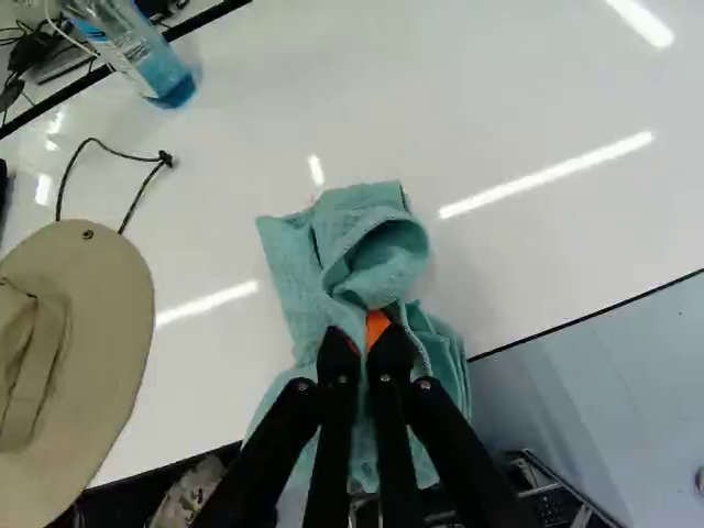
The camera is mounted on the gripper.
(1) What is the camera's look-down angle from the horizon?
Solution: 66°
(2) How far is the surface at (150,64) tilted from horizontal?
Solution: 83°
